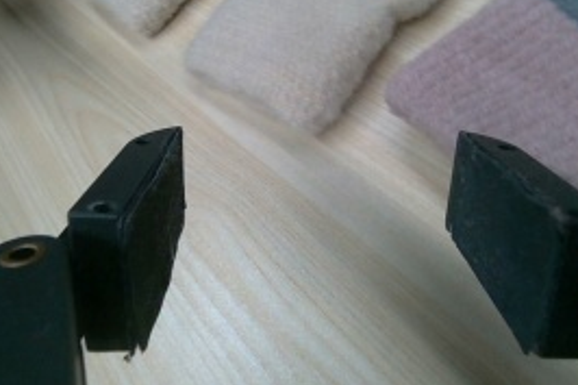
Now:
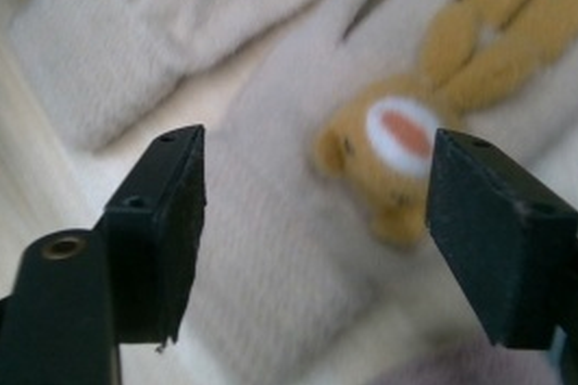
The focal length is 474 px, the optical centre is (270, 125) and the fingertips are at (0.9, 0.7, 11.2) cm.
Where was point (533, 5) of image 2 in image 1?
out of view
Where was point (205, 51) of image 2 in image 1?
out of view
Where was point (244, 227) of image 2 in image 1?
[279, 11]
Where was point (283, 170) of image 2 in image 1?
out of view
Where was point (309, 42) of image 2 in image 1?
out of view
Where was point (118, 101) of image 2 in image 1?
out of view
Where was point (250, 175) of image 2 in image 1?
out of view
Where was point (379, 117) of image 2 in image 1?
out of view
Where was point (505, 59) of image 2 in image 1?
out of view
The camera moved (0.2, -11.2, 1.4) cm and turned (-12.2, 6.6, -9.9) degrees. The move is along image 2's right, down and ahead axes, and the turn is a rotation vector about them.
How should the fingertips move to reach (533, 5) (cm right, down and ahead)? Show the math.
In image 1: out of view, so can't triangulate
Depth by eye ~ 15.1 cm
Right of the camera = (x - centre x) * depth / focal length = (533 - 270) * 15.1 / 474 = 8.4 cm
Down from the camera = (y - centre y) * depth / focal length = (5 - 125) * 15.1 / 474 = -3.8 cm
From the fingertips = (right, down, depth) - fingertips = (8.4, -3.8, 15.1) - (0.9, 0.7, 11.2) = (7.5, -4.5, 3.9) cm
Between the fingers? no
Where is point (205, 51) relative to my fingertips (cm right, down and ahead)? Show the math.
In image 1: out of view, so can't triangulate
Depth by eye ~ 18.4 cm
Right of the camera = (x - centre x) * depth / focal length = (205 - 270) * 18.4 / 474 = -2.5 cm
Down from the camera = (y - centre y) * depth / focal length = (51 - 125) * 18.4 / 474 = -2.9 cm
From the fingertips = (right, down, depth) - fingertips = (-2.5, -2.9, 18.4) - (0.9, 0.7, 11.2) = (-3.4, -3.6, 7.2) cm
Between the fingers? no
